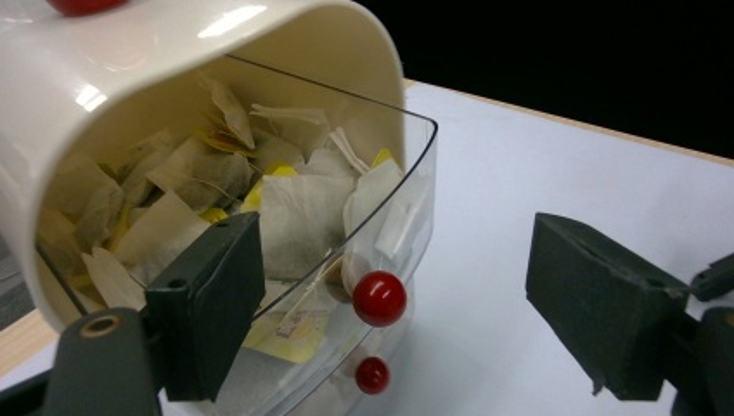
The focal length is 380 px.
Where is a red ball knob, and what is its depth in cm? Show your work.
Position in the image: (373, 371)
Opposite edges: (372, 357), (372, 394)
Size in pixels = 394 - 357 = 37 px
Actual size ≈ 1.7 cm
Distance = focal length · actual size / size in pixels = 380 · 1.7 / 37 = 17.5 cm
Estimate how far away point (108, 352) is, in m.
0.05
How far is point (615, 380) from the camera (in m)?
0.07
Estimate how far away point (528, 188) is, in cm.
34.2
